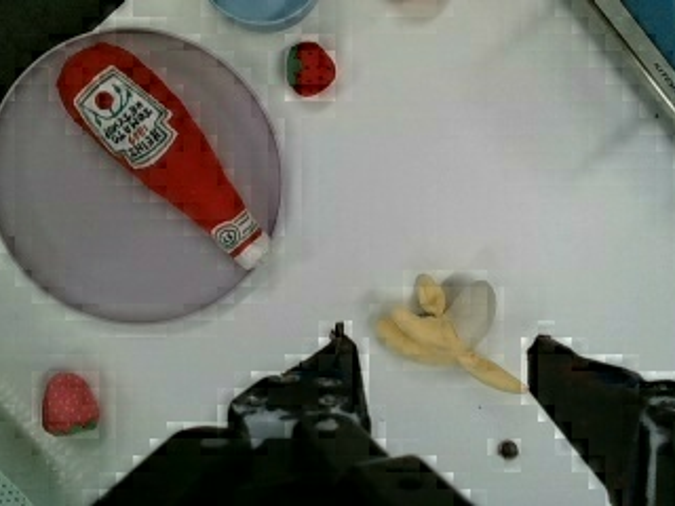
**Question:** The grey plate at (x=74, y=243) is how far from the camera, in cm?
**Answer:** approximately 55.7 cm

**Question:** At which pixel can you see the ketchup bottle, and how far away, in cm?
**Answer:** (x=163, y=148), 51.5 cm

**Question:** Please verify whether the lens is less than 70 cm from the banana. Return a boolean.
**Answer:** true

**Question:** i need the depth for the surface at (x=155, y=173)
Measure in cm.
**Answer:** approximately 52.0 cm

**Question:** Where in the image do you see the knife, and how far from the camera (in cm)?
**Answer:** The camera can't see the knife from here.

